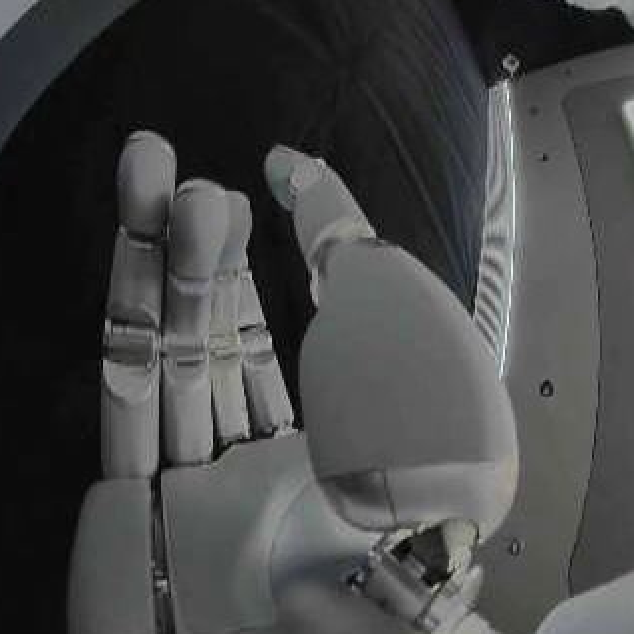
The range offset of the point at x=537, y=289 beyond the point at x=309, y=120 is 516 mm.
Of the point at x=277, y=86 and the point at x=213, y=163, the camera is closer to the point at x=213, y=163.
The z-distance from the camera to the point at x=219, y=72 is 487 mm.
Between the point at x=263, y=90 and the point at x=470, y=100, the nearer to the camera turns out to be the point at x=263, y=90.
